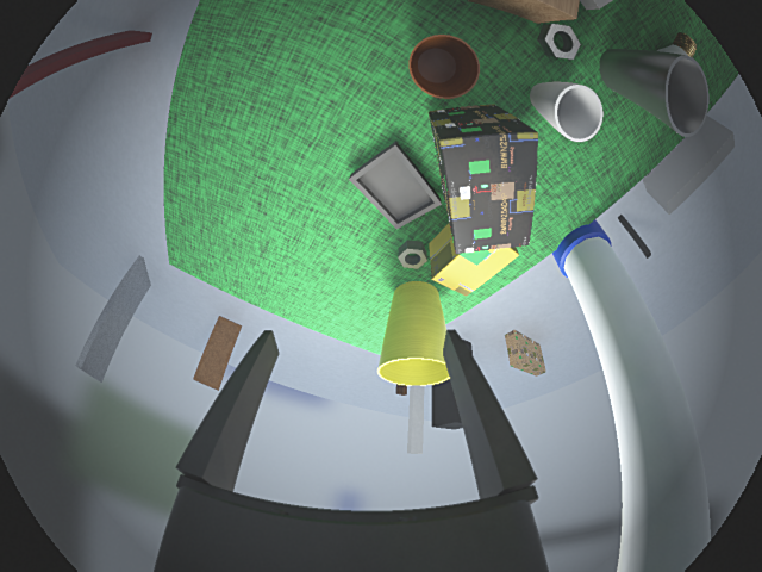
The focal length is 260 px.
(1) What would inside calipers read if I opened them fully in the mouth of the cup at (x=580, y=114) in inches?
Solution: 1.7
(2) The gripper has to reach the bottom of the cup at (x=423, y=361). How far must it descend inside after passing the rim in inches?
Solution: 4.9
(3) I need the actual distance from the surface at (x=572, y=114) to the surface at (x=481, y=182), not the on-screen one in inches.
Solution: 5.1
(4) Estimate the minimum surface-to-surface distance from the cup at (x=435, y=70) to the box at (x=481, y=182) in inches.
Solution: 0.7
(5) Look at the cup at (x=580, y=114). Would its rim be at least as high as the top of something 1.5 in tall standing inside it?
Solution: Yes
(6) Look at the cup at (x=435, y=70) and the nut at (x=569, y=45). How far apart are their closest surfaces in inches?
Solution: 3.1
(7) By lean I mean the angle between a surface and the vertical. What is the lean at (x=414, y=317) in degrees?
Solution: 6
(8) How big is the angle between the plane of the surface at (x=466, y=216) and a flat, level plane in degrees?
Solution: 0
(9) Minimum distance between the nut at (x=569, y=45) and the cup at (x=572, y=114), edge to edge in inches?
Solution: 1.0
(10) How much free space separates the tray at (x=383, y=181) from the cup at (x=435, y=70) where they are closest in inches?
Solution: 2.5
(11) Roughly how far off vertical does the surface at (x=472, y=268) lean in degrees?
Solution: 90
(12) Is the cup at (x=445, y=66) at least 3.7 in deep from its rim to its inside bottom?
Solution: No
